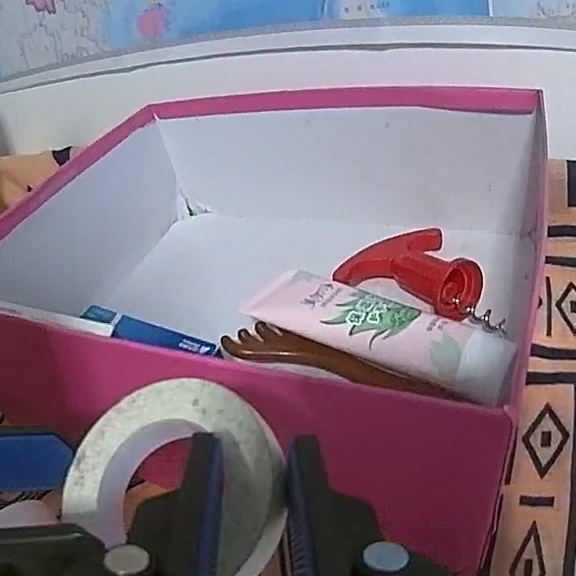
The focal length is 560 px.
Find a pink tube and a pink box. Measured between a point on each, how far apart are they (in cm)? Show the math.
Pink tube: at (388, 333), depth: about 26.2 cm
Pink box: at (185, 209), depth: about 45.8 cm
Gap across the image: about 15.3 cm
Depth gap = 45.8 - 26.2 = 19.6 cm
Total distance = sqrt(gap across the image^2 + depth gap^2) = sqrt(15.3^2 + 19.6^2) = 24.9 cm
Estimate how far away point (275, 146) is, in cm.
38.6
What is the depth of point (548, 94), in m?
0.305
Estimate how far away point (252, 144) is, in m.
0.392
